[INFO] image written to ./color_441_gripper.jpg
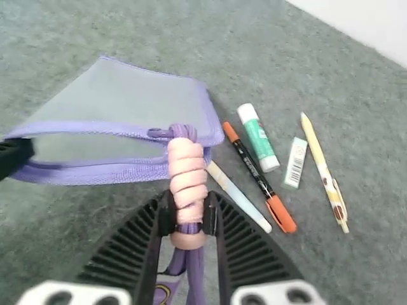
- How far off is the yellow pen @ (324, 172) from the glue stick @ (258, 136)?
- roughly 0.085 m
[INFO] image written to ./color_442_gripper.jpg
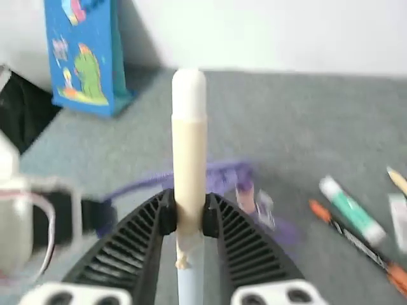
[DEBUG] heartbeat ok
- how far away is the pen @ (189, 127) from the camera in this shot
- Its depth is about 0.108 m.
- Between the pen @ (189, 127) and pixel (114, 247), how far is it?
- Somewhere around 0.049 m.
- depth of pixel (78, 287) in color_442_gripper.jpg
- The camera is 0.074 m from pixel (78, 287) in color_442_gripper.jpg.
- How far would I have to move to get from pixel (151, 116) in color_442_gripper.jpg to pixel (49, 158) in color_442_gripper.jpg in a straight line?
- Somewhere around 0.219 m.
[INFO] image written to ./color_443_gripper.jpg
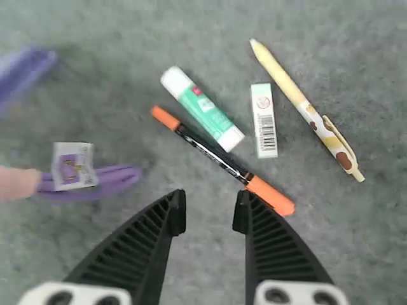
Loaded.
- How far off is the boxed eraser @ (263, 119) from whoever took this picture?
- Depth: 0.224 m.
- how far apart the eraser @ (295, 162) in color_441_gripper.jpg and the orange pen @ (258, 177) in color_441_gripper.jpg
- The distance is about 0.044 m.
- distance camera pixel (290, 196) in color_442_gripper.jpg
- Depth: 0.372 m.
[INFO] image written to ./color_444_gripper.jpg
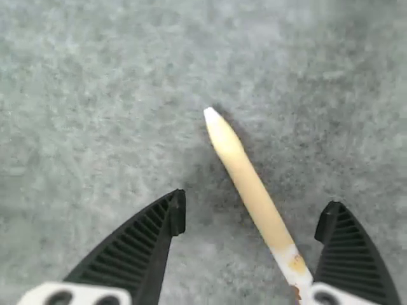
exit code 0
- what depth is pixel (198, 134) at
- Around 0.128 m.
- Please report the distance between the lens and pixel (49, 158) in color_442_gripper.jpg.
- It's 0.569 m away.
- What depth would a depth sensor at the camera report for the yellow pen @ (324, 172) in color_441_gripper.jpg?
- Estimated at 0.324 m.
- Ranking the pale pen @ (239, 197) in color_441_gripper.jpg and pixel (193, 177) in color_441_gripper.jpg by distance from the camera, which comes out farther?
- The farther one is the pale pen @ (239, 197) in color_441_gripper.jpg.
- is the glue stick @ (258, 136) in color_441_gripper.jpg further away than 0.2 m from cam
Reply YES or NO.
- YES
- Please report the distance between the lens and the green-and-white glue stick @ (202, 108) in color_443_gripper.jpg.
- Estimated at 0.224 m.
